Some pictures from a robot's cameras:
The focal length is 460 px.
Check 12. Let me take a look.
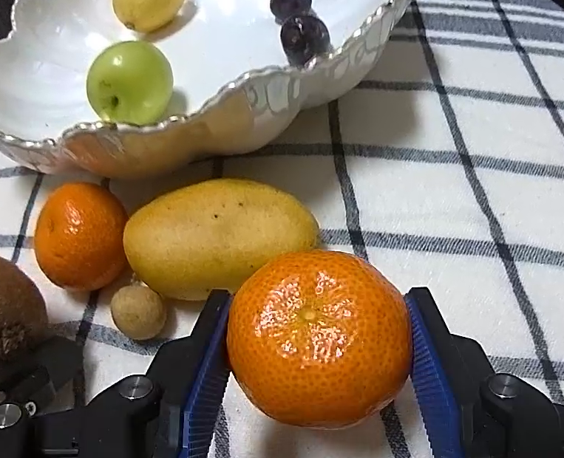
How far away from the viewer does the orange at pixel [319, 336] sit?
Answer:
9.7 cm.
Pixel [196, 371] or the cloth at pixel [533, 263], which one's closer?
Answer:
Pixel [196, 371].
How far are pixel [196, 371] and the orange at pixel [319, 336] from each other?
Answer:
2.8 cm.
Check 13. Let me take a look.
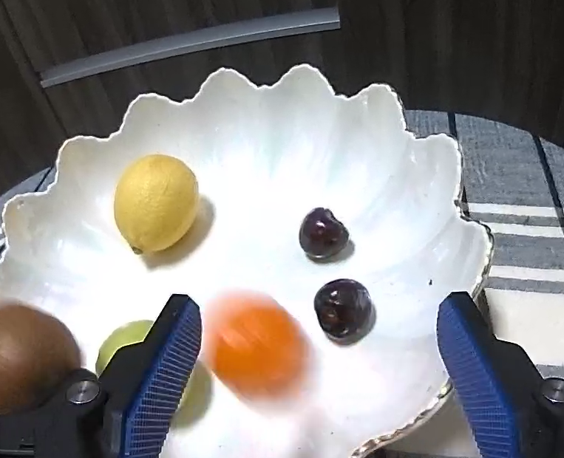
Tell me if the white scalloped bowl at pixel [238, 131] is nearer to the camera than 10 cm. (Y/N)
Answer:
N.
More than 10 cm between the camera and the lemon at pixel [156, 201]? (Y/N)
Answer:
Y.
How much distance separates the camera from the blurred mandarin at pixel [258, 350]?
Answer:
19.9 cm.
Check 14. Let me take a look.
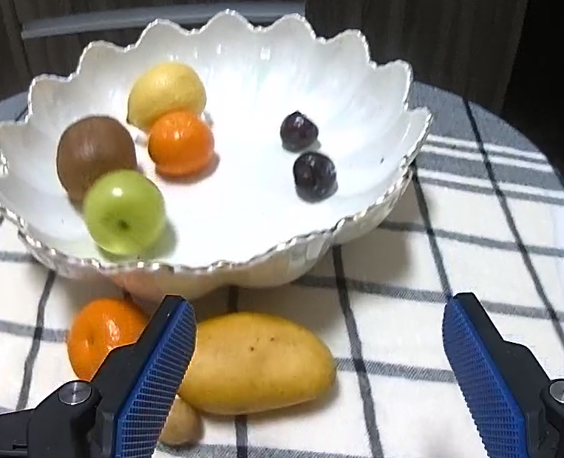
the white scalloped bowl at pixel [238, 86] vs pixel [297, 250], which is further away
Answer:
The white scalloped bowl at pixel [238, 86].
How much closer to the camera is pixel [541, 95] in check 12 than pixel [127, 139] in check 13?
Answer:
9.5 cm.
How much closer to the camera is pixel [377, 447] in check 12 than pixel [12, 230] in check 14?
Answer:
15.0 cm.
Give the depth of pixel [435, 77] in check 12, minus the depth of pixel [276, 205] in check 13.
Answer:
-5.9 cm.
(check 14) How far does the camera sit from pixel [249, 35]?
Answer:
37.1 cm.
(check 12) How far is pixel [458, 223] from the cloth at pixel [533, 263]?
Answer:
3.7 cm.
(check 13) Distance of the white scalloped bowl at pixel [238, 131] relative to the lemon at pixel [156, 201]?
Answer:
8.5 cm.
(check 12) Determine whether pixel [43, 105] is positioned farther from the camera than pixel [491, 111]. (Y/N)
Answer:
Y.
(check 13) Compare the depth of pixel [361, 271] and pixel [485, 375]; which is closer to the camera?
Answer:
Pixel [485, 375].
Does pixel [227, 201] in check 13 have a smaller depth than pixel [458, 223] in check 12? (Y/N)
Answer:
N.
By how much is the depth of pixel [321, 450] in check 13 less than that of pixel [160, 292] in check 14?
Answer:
2.9 cm.
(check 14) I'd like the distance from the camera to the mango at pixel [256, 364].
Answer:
19.0 cm.
